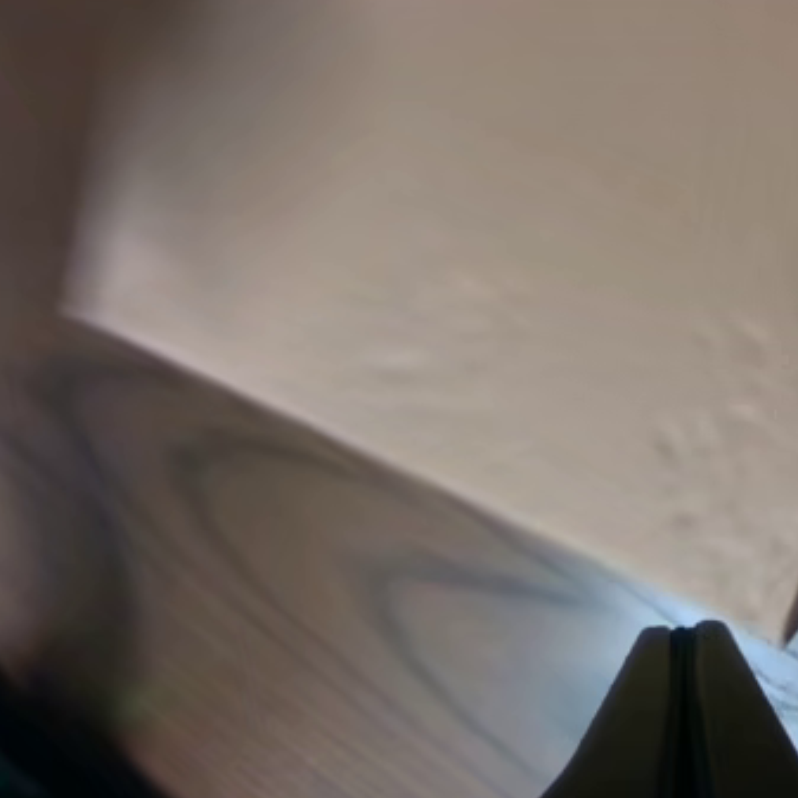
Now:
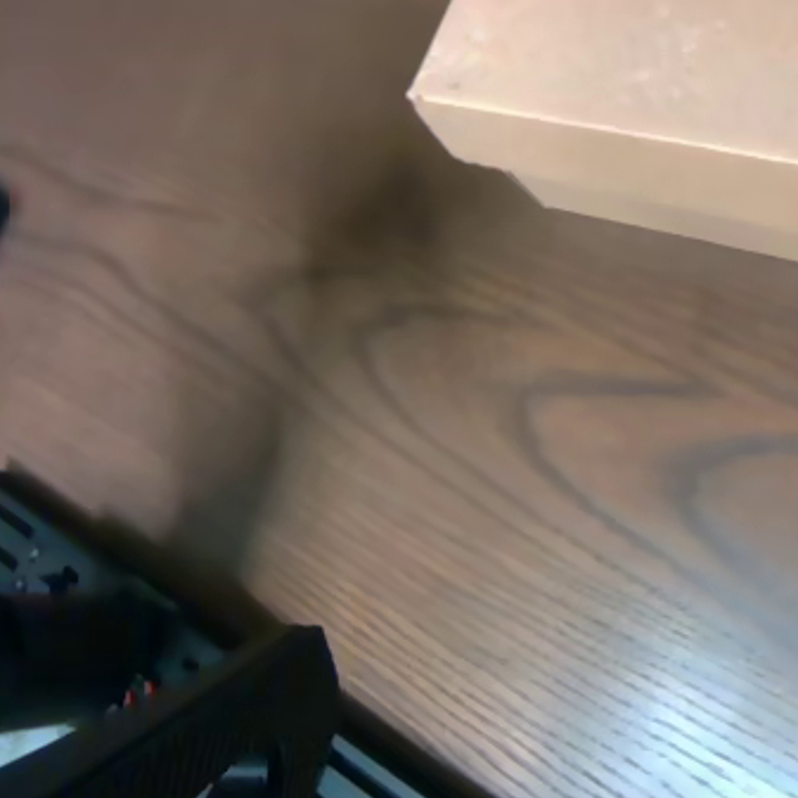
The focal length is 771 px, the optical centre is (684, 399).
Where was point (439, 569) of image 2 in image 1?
[318, 765]
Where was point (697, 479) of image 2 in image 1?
hidden
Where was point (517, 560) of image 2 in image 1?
[400, 771]
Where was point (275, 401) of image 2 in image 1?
[106, 533]
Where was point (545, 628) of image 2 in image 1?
out of view
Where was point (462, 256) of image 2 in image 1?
hidden
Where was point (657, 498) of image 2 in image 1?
[549, 730]
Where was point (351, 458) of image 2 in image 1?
[202, 618]
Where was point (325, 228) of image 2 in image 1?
hidden
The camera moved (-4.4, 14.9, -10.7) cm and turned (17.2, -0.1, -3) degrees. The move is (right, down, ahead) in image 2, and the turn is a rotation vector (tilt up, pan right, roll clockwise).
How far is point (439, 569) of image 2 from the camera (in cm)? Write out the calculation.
Match in image 1: (318, 765)
Lens distortion: small
With the camera's turn undone = (318, 765) rotated by (-17.2, 0.1, 3) degrees = (209, 1080)
Shift in y = 1080 - 569 = 511 px
Pixels from centre = 1080 - 399 = 681 px
Depth = (focal length * move down - pixels from centre * move ahead) / shift = (771 * 14.9 - 681 * (-10.7)) / 511 = (11487.9 - (-7286.7)) / 511 = 18774.6 / 511 = 36.7 cm
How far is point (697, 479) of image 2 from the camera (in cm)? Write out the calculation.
Match in image 1: hidden, so can't triangulate
Estimated depth ≈ 33.0 cm
